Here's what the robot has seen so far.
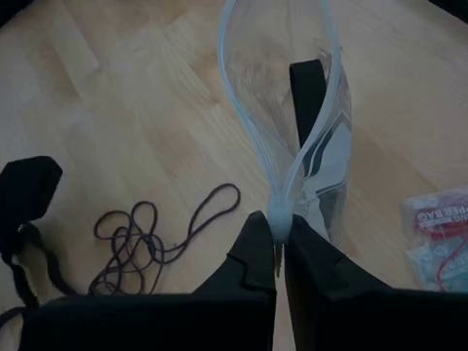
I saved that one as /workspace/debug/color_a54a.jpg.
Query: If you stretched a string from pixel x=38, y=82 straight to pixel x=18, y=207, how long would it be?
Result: 0.238 meters
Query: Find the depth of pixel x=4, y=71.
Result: 0.467 meters
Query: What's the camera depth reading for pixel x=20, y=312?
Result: 0.317 meters
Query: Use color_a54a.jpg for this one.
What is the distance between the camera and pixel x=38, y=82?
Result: 0.434 meters
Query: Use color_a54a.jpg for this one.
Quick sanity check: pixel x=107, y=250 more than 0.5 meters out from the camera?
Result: no
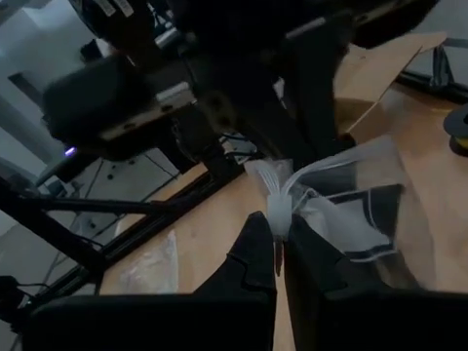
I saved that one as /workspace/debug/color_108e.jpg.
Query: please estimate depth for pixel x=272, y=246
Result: 0.079 meters
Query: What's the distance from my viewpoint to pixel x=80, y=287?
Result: 0.730 meters
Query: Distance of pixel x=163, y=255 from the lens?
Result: 0.620 meters
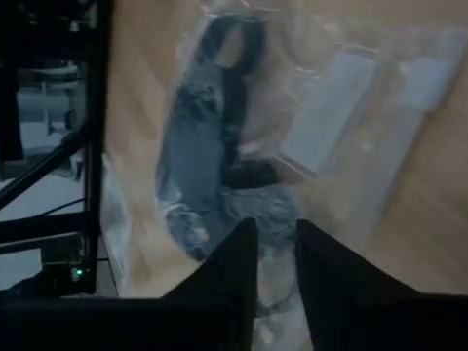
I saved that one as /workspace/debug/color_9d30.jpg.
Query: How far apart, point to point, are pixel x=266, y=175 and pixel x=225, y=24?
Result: 0.096 meters
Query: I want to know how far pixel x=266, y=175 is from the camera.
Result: 0.162 meters
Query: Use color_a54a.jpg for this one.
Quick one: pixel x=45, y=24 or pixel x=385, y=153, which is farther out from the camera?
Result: pixel x=45, y=24
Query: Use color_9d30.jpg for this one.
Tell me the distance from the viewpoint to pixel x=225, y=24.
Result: 0.188 meters
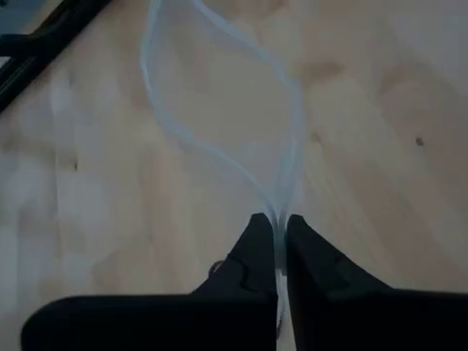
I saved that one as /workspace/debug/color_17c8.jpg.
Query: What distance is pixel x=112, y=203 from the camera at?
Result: 0.333 meters
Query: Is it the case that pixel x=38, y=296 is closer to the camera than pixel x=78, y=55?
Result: yes
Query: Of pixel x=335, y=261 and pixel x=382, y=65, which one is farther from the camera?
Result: pixel x=382, y=65
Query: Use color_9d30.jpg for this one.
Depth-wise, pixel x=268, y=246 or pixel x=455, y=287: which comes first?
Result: pixel x=455, y=287
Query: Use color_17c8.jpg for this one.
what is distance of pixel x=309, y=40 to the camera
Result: 0.265 meters
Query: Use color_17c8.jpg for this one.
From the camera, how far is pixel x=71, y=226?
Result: 0.358 meters
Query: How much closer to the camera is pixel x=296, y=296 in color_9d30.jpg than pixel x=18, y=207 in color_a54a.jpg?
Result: 0.120 meters
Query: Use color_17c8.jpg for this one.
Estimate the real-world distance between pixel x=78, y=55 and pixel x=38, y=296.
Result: 0.335 meters
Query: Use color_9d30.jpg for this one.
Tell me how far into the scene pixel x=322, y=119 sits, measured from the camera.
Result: 0.136 meters
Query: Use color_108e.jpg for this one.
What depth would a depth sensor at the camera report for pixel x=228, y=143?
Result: 0.690 meters
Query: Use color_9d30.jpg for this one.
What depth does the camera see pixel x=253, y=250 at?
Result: 0.079 meters
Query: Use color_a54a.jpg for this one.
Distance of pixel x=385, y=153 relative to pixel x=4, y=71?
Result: 0.524 meters
